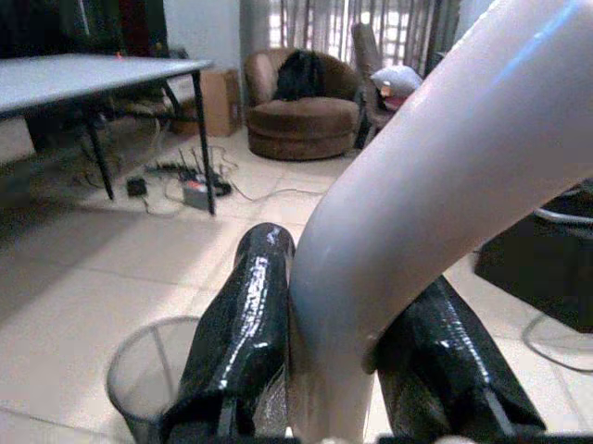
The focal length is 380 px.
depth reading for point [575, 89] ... 0.073 meters
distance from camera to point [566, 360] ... 1.006 meters
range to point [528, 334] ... 1.083 meters
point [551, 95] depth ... 0.075 meters
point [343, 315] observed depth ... 0.065 meters
